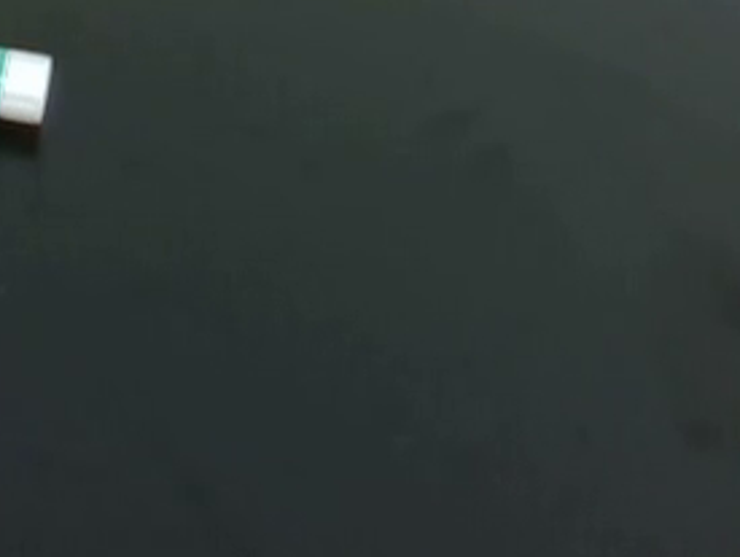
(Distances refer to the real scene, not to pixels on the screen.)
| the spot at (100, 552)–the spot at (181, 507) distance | 1.0 inches |
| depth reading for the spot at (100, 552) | 15.3 inches |
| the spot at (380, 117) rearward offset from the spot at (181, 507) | 5.2 inches |
